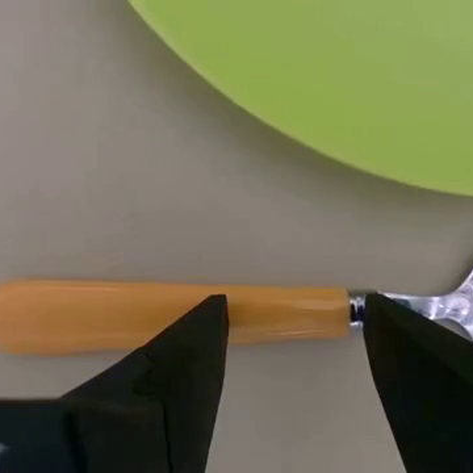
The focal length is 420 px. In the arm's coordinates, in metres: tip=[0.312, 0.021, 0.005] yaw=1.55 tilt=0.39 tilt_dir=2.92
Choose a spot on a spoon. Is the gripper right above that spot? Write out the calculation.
Spoon: pixel (329, 312)
Where the gripper would land: (290, 307)
Offset right in the image ≈ 0.010 m
Offset up in the image ≈ -0.001 m
Image right, in the arm's axes = (cos(yaw), sin(yaw)) = (cos(1.55), sin(1.55)) = (0.021, 1.000)
Image up, in the arm's axes = (-sin(yaw), cos(yaw)) = (-1.000, 0.021)
Move = offset right × image right + offset up × image up = 0.010 × (0.021, 1.000) + (-0.001) × (-1.000, 0.021) = (0.001, 0.010) m
Goal = tip + move = (0.312, 0.021) + (0.001, 0.010) = (0.313, 0.031) m
Distance to move = √(0.001² + 0.010²) = 0.010 m
Lined up (within 0.02 m)? 0.010 < 0.02, so yes
